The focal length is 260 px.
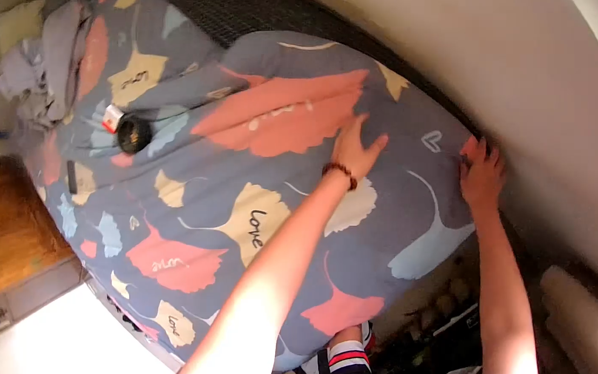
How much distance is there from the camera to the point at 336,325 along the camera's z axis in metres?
0.625

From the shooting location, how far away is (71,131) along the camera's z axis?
0.699 meters

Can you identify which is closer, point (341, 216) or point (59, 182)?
point (341, 216)

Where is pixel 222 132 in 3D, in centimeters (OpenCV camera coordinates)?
(-17.6, -12.5, 57.7)

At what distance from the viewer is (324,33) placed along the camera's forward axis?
53.5 centimetres

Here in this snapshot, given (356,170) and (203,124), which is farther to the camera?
(203,124)

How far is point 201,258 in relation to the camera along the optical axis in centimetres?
69.3

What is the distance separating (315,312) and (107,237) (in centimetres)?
77.2

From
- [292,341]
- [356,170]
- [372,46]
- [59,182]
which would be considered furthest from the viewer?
[59,182]

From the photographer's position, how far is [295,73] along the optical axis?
51.6cm

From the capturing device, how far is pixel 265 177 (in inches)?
23.87

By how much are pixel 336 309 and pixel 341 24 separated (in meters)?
0.708

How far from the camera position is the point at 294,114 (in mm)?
561

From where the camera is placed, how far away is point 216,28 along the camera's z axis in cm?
55.3

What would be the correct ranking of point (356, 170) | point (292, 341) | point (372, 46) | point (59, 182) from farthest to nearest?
point (59, 182) > point (292, 341) > point (372, 46) > point (356, 170)

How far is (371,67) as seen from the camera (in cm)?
49.1

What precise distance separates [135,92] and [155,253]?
496 millimetres

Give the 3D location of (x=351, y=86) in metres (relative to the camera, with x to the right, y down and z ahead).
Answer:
(0.115, -0.212, 0.520)

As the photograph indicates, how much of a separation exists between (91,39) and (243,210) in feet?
2.714

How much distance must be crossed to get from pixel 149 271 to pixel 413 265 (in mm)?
802

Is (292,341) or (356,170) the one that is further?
(292,341)

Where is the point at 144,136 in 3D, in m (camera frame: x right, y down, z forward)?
(-0.432, -0.137, 0.628)

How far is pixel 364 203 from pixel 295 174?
170mm
